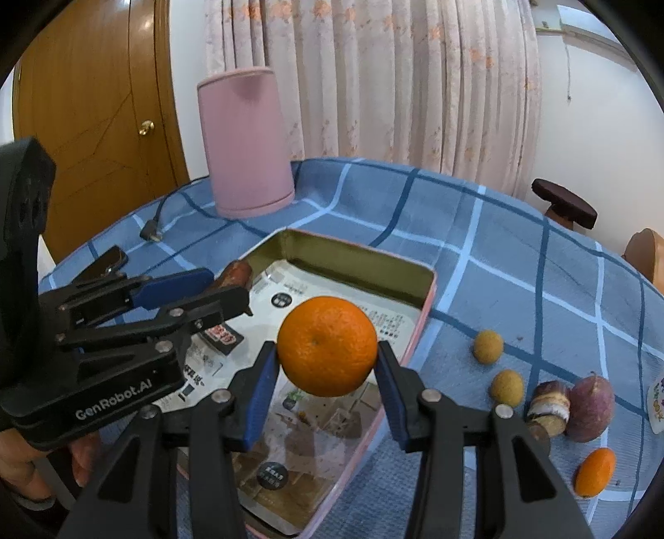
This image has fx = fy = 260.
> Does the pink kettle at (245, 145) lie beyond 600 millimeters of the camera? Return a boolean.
false
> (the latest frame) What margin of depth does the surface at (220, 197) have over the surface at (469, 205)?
~72 millimeters
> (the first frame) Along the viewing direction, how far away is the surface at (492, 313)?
~198 millimeters
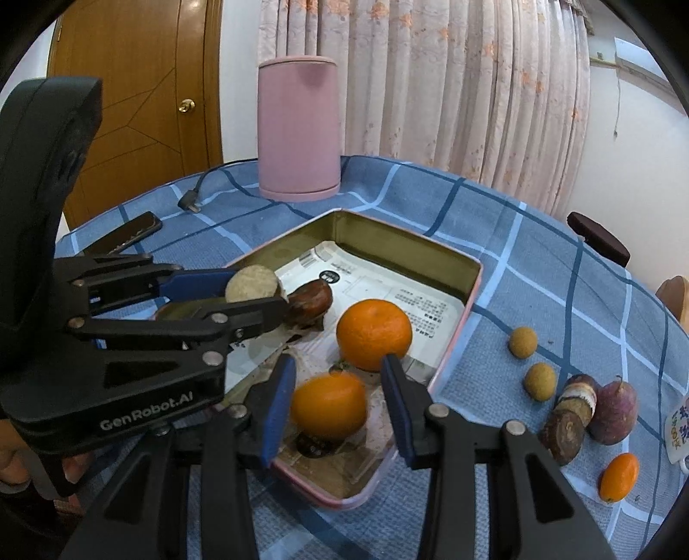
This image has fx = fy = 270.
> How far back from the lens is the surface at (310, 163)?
~347 millimeters
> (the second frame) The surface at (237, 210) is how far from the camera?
~349 millimeters
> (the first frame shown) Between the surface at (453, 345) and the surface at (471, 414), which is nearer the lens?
the surface at (471, 414)
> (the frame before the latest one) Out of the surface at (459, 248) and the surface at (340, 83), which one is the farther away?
the surface at (340, 83)
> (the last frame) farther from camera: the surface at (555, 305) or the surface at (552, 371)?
the surface at (555, 305)
